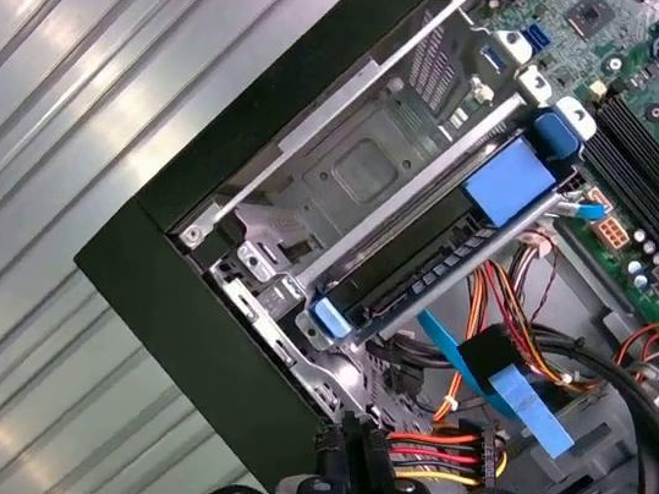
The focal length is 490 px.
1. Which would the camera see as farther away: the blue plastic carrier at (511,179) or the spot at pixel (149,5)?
The spot at pixel (149,5).
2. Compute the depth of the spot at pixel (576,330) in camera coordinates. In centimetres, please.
32.7 centimeters.
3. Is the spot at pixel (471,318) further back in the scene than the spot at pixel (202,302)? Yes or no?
Yes.
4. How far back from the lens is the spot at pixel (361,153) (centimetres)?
33.6 centimeters.
